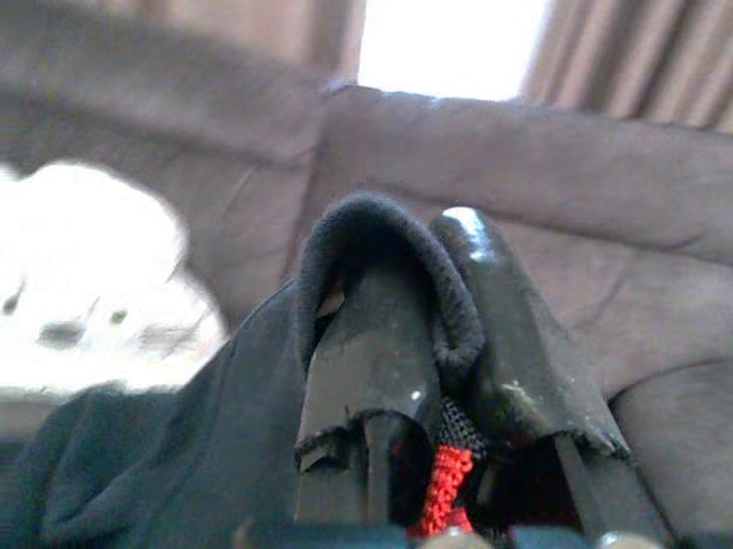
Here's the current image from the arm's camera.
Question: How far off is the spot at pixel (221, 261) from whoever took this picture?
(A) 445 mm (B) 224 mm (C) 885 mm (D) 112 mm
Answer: C

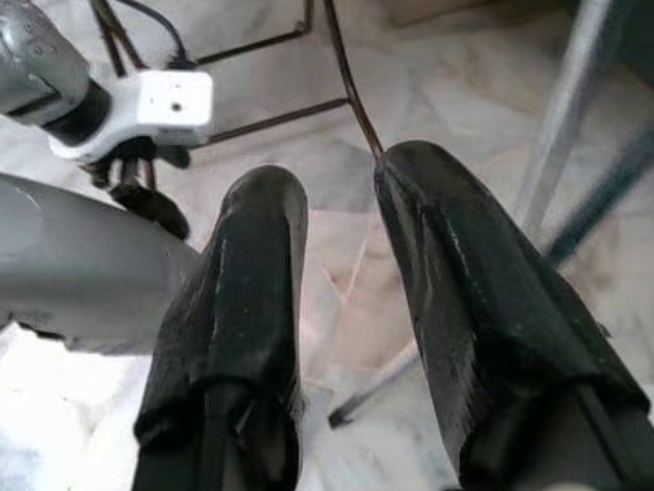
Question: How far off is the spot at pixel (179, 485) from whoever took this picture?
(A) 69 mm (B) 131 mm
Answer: A

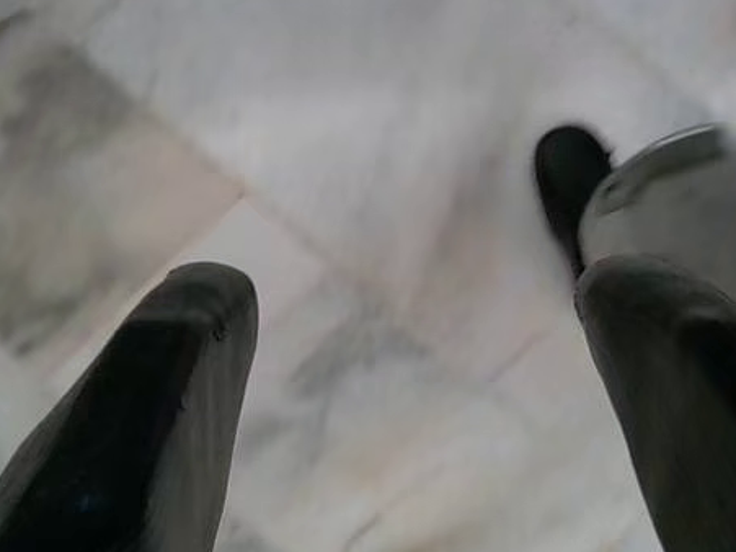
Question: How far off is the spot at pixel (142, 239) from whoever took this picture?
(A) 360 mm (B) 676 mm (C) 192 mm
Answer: B

